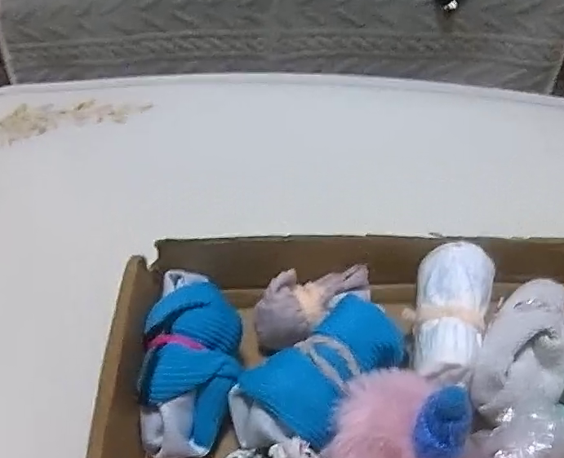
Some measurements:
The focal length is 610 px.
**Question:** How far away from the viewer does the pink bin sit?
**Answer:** I can't answer that: there isn't a pink bin in the photo.

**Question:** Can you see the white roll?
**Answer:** Yes

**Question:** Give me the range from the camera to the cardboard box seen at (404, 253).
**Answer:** 31.8 cm, roughly.

